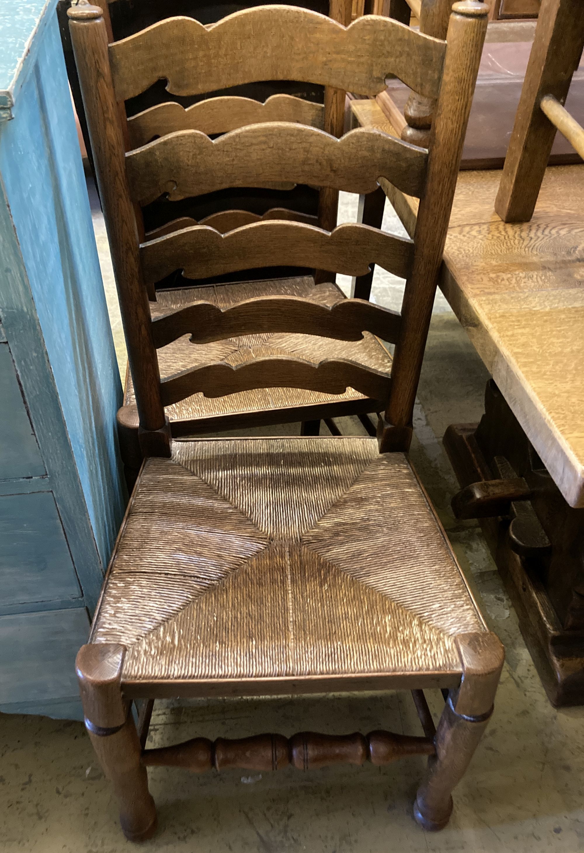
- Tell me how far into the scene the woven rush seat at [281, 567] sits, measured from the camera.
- 124.8 centimetres
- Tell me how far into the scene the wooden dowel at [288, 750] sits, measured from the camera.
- 125.2 centimetres
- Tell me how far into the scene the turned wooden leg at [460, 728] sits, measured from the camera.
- 118.5 centimetres
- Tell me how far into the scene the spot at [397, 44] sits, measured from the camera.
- 109.8 centimetres
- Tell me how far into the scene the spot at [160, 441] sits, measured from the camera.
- 138.2 centimetres
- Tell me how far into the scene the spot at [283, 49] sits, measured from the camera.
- 109.7 centimetres
